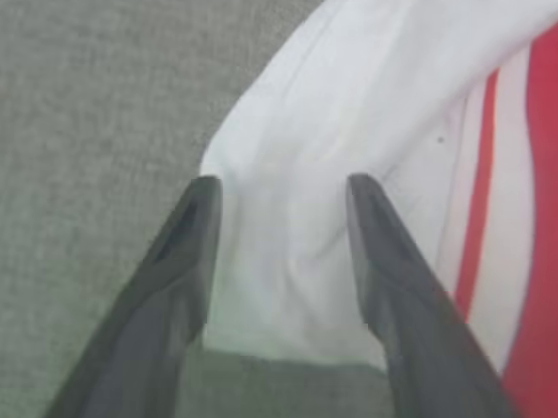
- Can you tell how far the spot at <547, 301> is from the camera? Report lengths in inches. Leave out the unit.
= 4.7
- what is distance of the spot at <541, 376> to the camera
Report lengths in inches. Leave out the unit.
= 4.7
- Guess how far the spot at <151, 57> is from the lens. Report lengths in inches. Leave out the unit.
= 5.0
- Depth estimate for the spot at <111, 335>, please. Report lengths in inches. Leave out the unit.
= 2.8
- Quick one: depth of the spot at <486, 258>? Report lengths in inches. Leave out the unit.
= 4.7
- How far off is the spot at <411, 114> from whoever took this picture? Report lengths in inches. Leave out the unit.
= 4.5
- Tell me if the spot at <49, 29> is beyond 2 inches from the camera. Return a boolean.
= true
- Checking: how far is the spot at <541, 376> from the spot at <111, 335>? Report lengths in inches. Leave out the unit.
= 4.0
